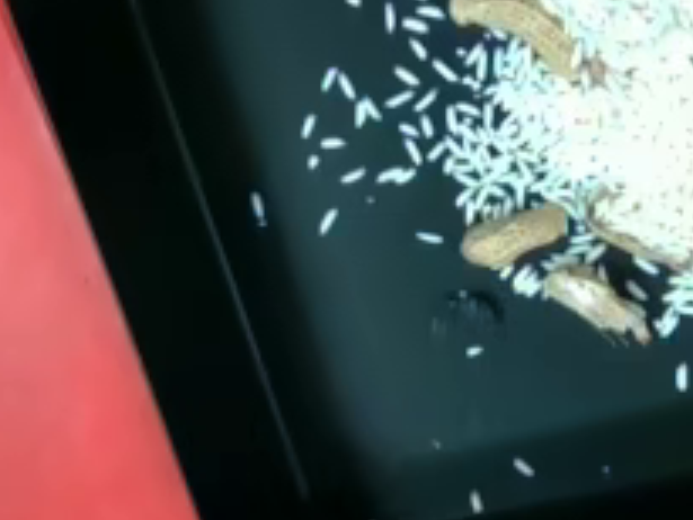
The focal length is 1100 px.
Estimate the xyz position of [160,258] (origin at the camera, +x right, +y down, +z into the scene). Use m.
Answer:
(-0.044, 0.000, 0.274)

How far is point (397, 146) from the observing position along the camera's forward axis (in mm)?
269

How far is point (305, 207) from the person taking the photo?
27.9 centimetres

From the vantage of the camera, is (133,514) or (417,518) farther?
(133,514)

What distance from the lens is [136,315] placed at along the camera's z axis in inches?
10.41

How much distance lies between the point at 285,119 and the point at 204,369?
0.07 m

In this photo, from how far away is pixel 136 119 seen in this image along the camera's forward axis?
0.28m

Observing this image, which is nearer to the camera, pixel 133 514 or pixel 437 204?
pixel 437 204

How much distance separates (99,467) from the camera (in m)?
0.31

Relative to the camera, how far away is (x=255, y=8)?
27.4 cm

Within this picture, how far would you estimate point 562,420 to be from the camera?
26.9 cm

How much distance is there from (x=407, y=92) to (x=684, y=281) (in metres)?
0.08

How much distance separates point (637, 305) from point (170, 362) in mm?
113

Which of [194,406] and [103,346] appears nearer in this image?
[194,406]

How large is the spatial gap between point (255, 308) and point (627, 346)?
0.10m

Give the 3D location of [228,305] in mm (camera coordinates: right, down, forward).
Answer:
(-30, 12, 288)

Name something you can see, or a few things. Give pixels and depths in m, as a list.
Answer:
- black tray [393, 427]: 0.283 m
- red tray [59, 427]: 0.313 m

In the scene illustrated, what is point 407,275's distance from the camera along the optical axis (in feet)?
0.90
